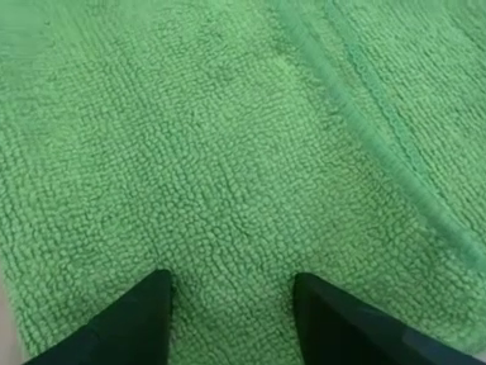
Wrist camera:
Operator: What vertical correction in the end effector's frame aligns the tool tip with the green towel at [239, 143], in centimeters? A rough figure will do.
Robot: It's 4 cm up.
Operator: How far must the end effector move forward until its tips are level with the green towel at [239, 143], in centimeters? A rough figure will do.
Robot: 3 cm ahead.
